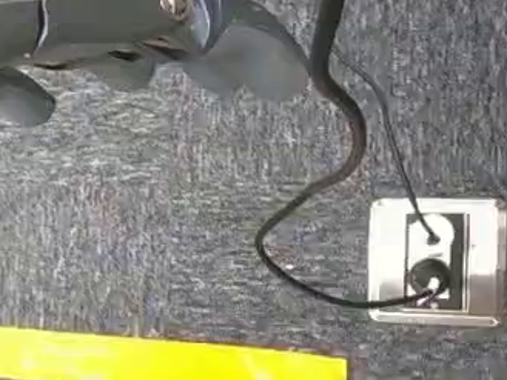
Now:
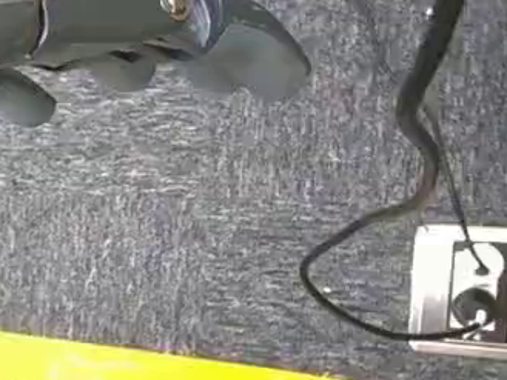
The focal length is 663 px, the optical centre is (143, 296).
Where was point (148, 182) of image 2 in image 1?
[111, 170]
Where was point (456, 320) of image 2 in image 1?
[413, 290]
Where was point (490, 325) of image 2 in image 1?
[445, 293]
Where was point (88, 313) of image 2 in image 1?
[58, 301]
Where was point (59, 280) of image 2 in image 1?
[28, 271]
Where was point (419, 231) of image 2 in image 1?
[374, 206]
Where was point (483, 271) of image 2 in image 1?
[434, 241]
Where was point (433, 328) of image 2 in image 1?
[391, 298]
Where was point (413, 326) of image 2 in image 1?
[372, 298]
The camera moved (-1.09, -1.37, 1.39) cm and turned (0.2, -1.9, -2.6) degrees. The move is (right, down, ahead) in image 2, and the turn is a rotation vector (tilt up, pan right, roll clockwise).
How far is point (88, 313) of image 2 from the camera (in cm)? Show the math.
Same point in image 1: (58, 301)
Lens distortion: small
Corrected for the turn = (58, 301) rotated by (-0.2, 1.9, 2.6) degrees = (80, 300)
Parallax in y = 300 - 313 = -13 px
Pixels from centre = 300 - 296 = 4 px
Depth = (focal length · move down - pixels from centre · move ahead) / parallax = (663 · (-1.37) - 4 · 1.39) / (-13) = (-908.31 - 5.56) / (-13) = -913.87 / (-13) = 70.3 cm
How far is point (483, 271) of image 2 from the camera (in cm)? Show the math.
Same point in image 1: (434, 241)
Lens distortion: small
Corrected for the turn = (434, 241) rotated by (-0.2, 1.9, 2.6) degrees = (463, 256)
Parallax in x = 463 - 483 = -20 px
Pixels from centre = 463 - 143 = 320 px
Depth = (focal length · move right - pixels from centre · move ahead) / parallax = (663 · (-1.09) - 320 · 1.39) / (-20) = (-722.67 - 444.8) / (-20) = -1167.47 / (-20) = 58.4 cm
